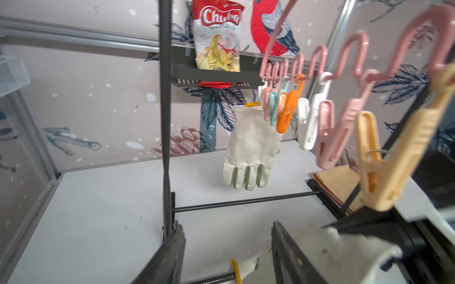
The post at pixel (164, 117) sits 193 millimetres from the gripper's fingertips.
